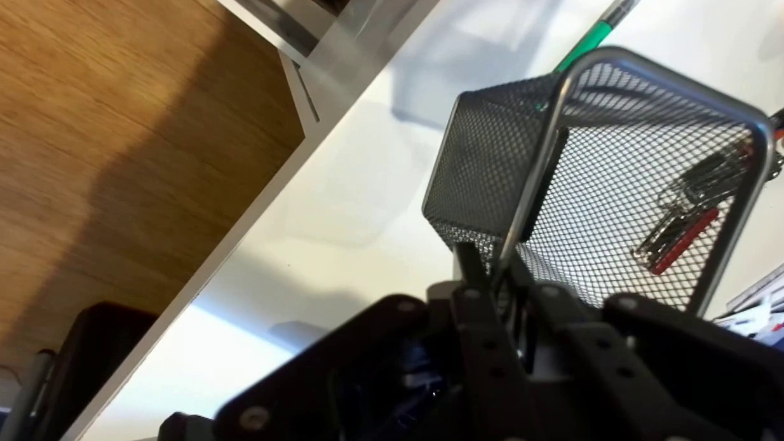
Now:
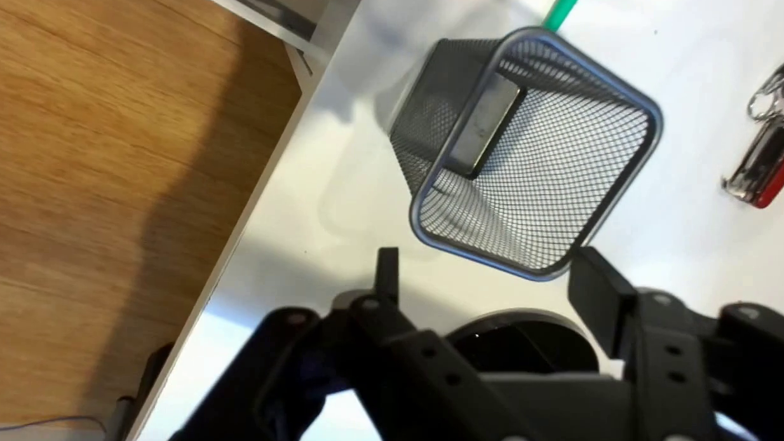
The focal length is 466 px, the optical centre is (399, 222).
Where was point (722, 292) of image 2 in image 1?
hidden
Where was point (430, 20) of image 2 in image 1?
[428, 98]
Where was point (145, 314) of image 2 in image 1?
[81, 270]
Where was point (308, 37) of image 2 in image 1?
[307, 51]
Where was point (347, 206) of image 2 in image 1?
[331, 232]
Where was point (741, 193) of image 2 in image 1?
[645, 260]
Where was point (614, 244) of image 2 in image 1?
hidden
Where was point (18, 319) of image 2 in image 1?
out of view
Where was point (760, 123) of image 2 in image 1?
[667, 209]
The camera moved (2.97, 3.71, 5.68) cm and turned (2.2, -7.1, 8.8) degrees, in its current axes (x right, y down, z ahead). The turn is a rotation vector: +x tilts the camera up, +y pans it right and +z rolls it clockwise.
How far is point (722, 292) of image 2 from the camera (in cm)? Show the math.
In image 1: hidden, so can't triangulate
Depth by eye ≈ 46.5 cm
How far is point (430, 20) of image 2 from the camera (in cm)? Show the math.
In image 1: (428, 98)
Lens distortion: small
Without the rotation = (428, 98) rotated by (-2.2, 7.1, -8.8) degrees = (468, 108)
Disparity in y = 108 − 20 = 88 px
Pixels from centre = 108 − 222 = -114 px
Depth = (focal length × move down − pixels from centre × move ahead) / disparity = (466 × 3.71 − (-114) × 5.68) / 88 = (1728.86 − (-647.52)) / 88 = 2376.38 / 88 = 27.0 cm
